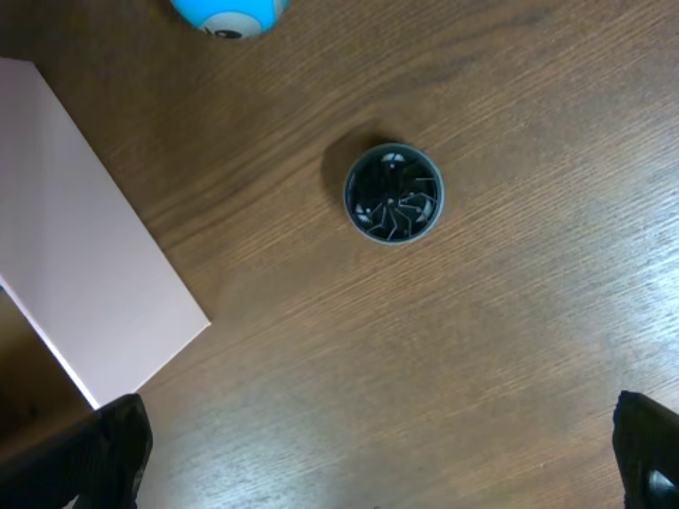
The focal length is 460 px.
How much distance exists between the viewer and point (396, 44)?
0.24 meters

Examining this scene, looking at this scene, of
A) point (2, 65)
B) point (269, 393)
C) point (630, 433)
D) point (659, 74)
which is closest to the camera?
point (630, 433)

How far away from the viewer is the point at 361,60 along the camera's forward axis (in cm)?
24.2

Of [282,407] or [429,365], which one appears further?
[282,407]

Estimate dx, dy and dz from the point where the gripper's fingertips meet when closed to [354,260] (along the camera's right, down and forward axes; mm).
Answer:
(3, -31, 180)

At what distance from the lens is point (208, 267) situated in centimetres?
29.5

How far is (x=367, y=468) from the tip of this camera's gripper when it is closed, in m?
0.25

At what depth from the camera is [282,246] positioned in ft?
0.92

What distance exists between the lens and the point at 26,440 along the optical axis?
0.33 m

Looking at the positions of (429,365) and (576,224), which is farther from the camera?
(429,365)

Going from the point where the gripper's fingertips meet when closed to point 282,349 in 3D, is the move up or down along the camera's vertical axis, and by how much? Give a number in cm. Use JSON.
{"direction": "down", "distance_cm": 2.8}

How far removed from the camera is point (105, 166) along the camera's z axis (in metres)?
0.29

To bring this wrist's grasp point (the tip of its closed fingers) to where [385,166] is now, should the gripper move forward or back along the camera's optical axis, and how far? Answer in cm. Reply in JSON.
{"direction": "forward", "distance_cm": 13.8}

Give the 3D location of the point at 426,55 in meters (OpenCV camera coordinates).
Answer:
(0.045, -0.103, 0.235)

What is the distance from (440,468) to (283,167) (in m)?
0.22

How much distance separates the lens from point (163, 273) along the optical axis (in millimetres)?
296

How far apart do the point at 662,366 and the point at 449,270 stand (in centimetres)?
13.8

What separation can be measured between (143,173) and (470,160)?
0.19m

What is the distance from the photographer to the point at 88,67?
27.3 centimetres

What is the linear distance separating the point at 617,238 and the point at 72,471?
25.9 cm

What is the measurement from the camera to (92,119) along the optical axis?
0.28m

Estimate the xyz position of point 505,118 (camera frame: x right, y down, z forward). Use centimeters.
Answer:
(8.8, -7.2, 23.5)

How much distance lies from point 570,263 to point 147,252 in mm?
252

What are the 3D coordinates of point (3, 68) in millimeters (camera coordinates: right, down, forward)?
(-179, -100, 255)

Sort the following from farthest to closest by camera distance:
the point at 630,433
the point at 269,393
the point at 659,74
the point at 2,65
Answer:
1. the point at 269,393
2. the point at 2,65
3. the point at 659,74
4. the point at 630,433

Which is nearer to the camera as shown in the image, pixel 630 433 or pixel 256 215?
pixel 630 433

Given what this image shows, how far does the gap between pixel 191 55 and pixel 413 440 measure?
10.70 inches
